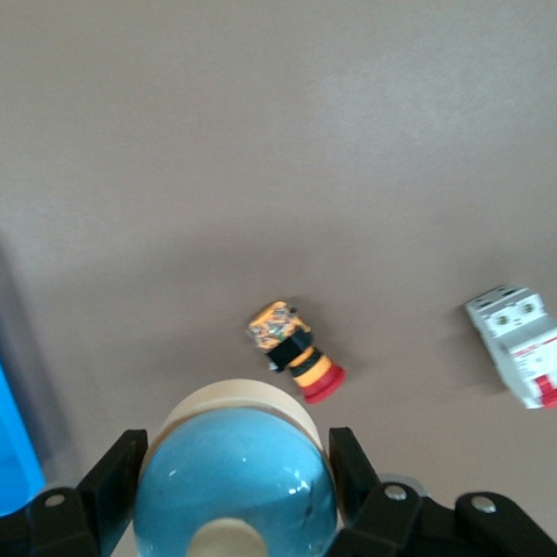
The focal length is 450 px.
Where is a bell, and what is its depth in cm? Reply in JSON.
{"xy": [237, 492], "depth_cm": 11.3}
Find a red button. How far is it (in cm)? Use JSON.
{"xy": [295, 351], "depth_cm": 32.7}
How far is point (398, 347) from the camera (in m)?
0.350
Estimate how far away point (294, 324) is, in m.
0.328
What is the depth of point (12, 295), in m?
0.370
